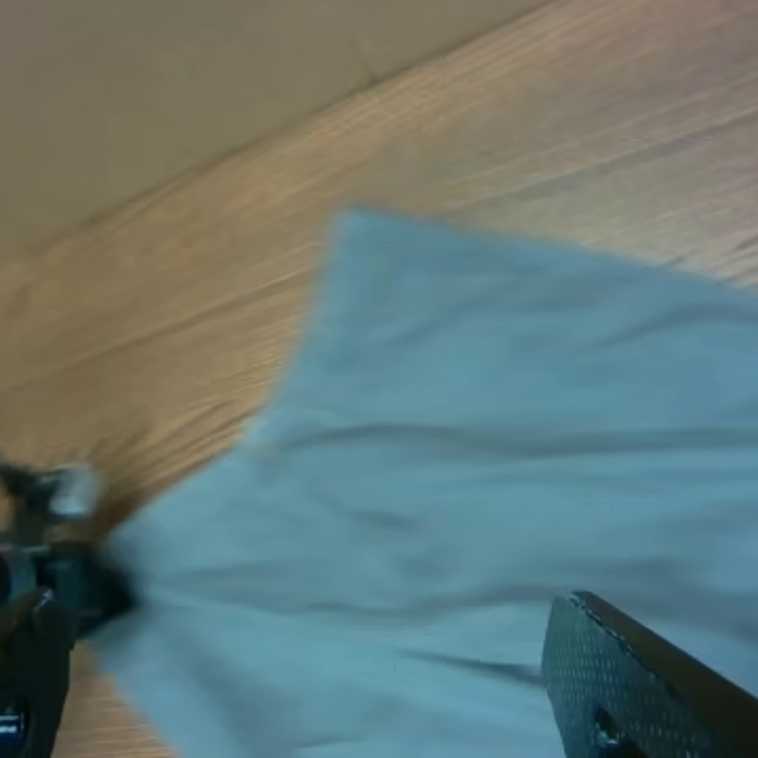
Estimate how much forward motion is left before the fingertips draw even with the grey cloth at pixel (561, 420). Answer in millimeters.
approx. 340mm
Looking down from my wrist, is the grey cloth at pixel (561, 420) off to my left? Reply YES or NO.
NO
